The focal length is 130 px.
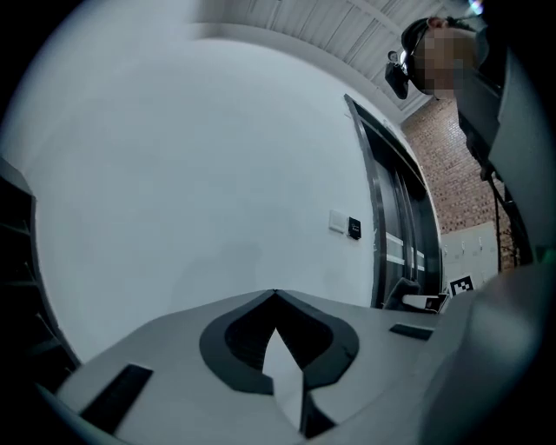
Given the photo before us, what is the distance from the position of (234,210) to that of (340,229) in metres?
0.43

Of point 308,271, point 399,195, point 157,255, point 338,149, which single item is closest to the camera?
point 157,255

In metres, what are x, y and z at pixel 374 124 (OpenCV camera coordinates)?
(1.293, -1.258, 1.284)

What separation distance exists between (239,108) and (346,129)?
0.80 metres

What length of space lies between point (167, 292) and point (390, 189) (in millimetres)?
1897

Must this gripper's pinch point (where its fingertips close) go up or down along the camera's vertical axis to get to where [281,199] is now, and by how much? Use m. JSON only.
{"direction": "up", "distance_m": 0.125}

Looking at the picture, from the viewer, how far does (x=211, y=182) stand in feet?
1.34

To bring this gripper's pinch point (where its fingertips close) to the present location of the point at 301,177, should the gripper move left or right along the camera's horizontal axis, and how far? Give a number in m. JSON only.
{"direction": "right", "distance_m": 0.094}

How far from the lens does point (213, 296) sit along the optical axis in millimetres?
320

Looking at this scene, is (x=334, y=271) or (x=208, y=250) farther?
(x=334, y=271)

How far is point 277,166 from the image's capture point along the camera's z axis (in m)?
0.51

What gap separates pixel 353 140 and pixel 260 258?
102.4 cm

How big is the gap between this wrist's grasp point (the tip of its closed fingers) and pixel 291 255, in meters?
0.33

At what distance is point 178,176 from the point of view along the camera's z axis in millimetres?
374

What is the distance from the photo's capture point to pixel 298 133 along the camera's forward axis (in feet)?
2.02

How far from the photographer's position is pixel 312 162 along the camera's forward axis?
0.58 meters

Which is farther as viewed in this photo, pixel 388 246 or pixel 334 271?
pixel 388 246

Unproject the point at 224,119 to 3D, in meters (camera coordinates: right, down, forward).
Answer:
(-0.240, -0.452, 0.488)

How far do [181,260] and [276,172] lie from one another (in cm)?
44.7

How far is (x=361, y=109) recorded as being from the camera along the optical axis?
3.929 ft

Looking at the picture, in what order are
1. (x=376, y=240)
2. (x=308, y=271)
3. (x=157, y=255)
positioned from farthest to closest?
(x=376, y=240), (x=308, y=271), (x=157, y=255)

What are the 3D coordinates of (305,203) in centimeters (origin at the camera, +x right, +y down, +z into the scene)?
(10.9, -6.0, 50.7)

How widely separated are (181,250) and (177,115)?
0.60 metres

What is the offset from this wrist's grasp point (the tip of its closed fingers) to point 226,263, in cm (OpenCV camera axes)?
(-15.8, 7.8, 25.0)

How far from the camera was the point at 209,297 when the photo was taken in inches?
12.47

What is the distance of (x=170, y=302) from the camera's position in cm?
27.4
